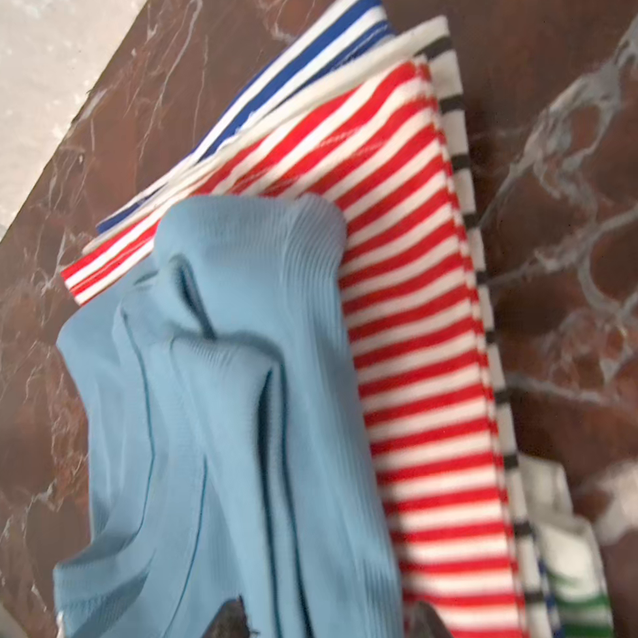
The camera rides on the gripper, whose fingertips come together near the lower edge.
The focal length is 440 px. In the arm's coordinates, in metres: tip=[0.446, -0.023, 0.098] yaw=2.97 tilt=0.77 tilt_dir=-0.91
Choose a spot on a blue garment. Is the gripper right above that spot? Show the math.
Blue garment: at (207, 356)
Spot straight below the gripper: (420, 546)
Offset right in the image ~ -0.064 m
Offset up in the image ~ 0.055 m
Image right, in the arm's axes = (cos(yaw), sin(yaw)) = (cos(2.97), sin(2.97)) = (-0.985, 0.171)
Image up, in the arm's axes = (-sin(yaw), cos(yaw)) = (-0.171, -0.985)
Move = offset right * image right + offset up * image up = -0.064 * (-0.985, 0.171) + 0.055 * (-0.171, -0.985) = (0.054, -0.065) m
Goal = tip + move = (0.446, -0.023) + (0.054, -0.065) = (0.500, -0.088) m
Length of the move = sqrt(0.054**2 + (-0.065)**2) = 0.085 m
Lined up (within 0.02 m)? 0.085 >= 0.02, so no
